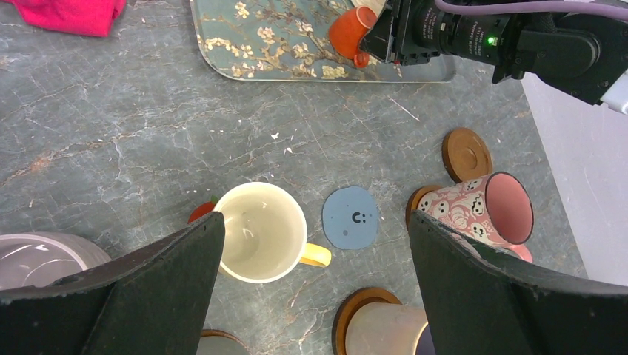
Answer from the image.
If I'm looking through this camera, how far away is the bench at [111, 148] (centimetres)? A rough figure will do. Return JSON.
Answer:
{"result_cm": 32}
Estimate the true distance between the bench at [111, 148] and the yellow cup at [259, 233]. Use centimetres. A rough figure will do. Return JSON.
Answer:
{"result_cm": 17}
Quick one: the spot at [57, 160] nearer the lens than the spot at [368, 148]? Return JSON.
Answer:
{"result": true}
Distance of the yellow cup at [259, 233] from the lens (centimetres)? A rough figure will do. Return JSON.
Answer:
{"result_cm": 35}
